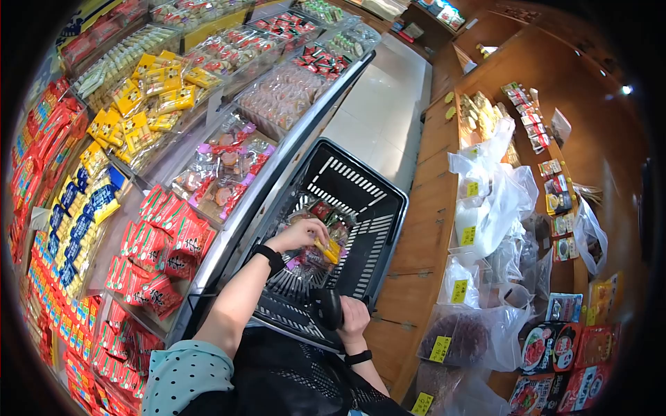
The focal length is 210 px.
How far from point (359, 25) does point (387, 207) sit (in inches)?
50.17

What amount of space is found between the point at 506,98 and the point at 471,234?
81.89 inches

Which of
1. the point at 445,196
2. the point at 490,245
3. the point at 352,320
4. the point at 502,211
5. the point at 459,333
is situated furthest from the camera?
the point at 445,196

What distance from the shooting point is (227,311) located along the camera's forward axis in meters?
0.31

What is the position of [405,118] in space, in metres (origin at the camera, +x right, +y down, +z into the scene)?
(0.931, -1.166, 2.344)

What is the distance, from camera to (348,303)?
1.292 feet

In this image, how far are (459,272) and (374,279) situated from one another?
0.58 m

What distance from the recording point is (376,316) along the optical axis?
1278 millimetres

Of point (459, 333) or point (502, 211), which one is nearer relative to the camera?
point (459, 333)

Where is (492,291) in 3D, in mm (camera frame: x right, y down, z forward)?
(873, 422, 840)

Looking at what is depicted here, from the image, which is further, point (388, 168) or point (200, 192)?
point (388, 168)

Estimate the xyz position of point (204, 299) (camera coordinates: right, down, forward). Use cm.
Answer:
(-33.4, 23.1, 46.2)

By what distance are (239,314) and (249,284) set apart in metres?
0.06

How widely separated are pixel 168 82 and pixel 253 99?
27.5 centimetres

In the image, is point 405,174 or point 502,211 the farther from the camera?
point 405,174

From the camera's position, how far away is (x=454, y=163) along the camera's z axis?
1037mm

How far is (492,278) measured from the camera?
0.85 meters

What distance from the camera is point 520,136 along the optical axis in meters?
1.39

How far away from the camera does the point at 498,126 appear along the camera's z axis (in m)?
0.95

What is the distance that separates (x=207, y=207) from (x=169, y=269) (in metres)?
0.18

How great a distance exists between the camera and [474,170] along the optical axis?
95.7cm

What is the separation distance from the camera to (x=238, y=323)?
302 mm

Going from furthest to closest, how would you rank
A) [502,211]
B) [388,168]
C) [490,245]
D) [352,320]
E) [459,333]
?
[388,168] > [490,245] > [502,211] > [459,333] > [352,320]
